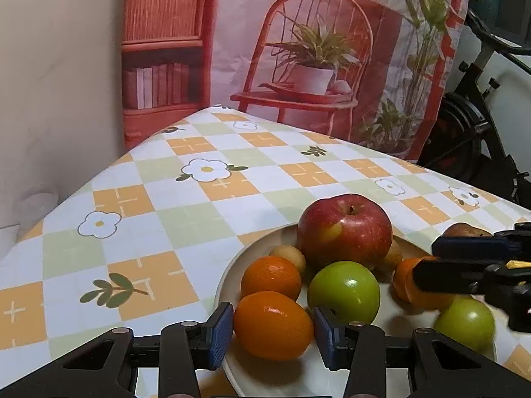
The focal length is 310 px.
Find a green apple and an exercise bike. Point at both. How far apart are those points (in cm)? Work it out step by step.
Green apple: at (344, 293), depth ≈ 16.9 cm
Exercise bike: at (484, 116), depth ≈ 105.8 cm
Offset in the image plane ≈ 104.8 cm
Depth offset = 105.8 − 16.9 = 88.9 cm
Straight-line distance = √(offset in the image plane² + depth offset²) = √(104.8² + 88.9²) = 137.4 cm
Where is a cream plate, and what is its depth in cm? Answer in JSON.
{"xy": [260, 246], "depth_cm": 22.1}
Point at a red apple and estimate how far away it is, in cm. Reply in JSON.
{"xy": [344, 229], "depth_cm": 19.6}
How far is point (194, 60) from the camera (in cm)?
63.1
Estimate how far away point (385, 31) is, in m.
0.807
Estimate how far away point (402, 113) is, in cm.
108.3
